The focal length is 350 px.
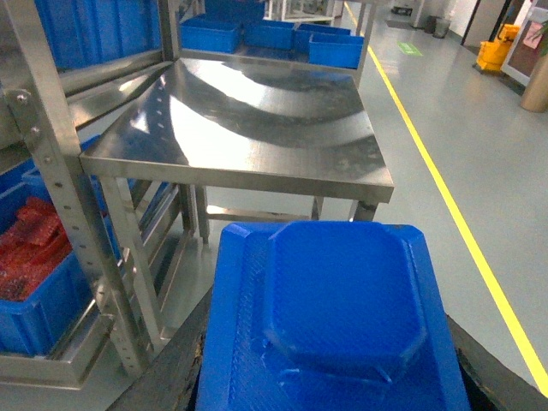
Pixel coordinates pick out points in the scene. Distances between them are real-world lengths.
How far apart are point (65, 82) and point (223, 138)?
0.953 feet

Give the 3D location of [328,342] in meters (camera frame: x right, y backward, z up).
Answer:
(0.008, -0.062, -0.023)

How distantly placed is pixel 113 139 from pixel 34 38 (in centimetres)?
20.4

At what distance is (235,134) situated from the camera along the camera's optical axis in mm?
703

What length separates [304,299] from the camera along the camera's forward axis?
66mm

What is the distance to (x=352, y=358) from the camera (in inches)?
2.40

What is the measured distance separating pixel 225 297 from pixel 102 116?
719mm

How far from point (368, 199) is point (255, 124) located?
0.983 ft

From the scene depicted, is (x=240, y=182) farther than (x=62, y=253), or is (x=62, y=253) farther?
(x=62, y=253)

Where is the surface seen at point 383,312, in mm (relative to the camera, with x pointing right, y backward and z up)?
(19, -66, -19)

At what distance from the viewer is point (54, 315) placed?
746 mm

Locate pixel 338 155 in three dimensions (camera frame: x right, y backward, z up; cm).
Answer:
(10.9, -66.4, 11.1)

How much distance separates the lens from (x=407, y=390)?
6.2 centimetres

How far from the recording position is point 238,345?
65mm

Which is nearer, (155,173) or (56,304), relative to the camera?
(155,173)

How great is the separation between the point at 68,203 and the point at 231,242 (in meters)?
0.64

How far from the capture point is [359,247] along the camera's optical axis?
0.239 ft

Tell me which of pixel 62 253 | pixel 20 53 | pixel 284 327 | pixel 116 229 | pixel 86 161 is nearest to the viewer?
pixel 284 327

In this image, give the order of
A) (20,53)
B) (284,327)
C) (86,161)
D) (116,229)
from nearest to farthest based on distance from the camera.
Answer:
(284,327) < (20,53) < (86,161) < (116,229)

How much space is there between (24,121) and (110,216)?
0.23m

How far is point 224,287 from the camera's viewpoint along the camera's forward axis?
0.07 m

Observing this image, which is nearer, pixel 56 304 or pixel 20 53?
pixel 20 53

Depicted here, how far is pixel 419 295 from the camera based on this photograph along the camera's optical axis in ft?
0.23
